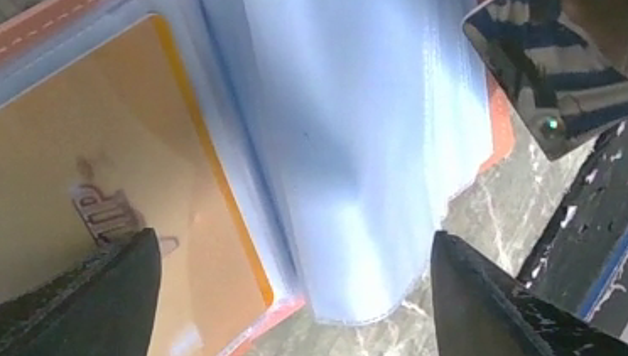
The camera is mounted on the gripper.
Question: does the surface at [557, 204] sit closer to the lens than the orange-gold card near [63, 174] does
Answer: No.

Question: Give the 3D distance separating the silver-grey card near [593, 39] and the surface at [78, 152].
Answer: About 10.6 cm apart.

Question: What's the z-distance of the silver-grey card near [593, 39] from the camera?
Answer: Around 14.9 cm.

Question: distance camera the surface at [81, 105]
Answer: Roughly 13.7 cm from the viewpoint.

Question: Check which of the surface at [198, 291] and the surface at [444, 294] is farther from the camera.
Answer: It would be the surface at [198, 291].

Question: Ranking the surface at [149, 134] and the surface at [466, 191] by distance from the camera, which comes out farther?
Answer: I think the surface at [466, 191].

